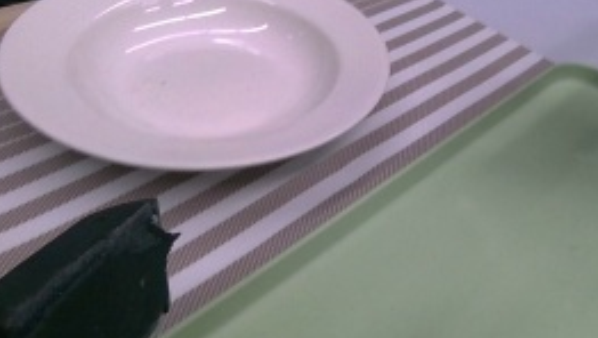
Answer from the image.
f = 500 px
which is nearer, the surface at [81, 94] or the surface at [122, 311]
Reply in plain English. That would be the surface at [122, 311].
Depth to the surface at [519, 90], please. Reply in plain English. Estimated at 32.1 cm.
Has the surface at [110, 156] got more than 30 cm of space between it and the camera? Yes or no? No
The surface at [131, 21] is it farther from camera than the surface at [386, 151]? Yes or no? Yes
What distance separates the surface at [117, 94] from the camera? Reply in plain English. Maybe 30.1 cm.
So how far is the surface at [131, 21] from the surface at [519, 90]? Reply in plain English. Around 25.9 cm, point to point.
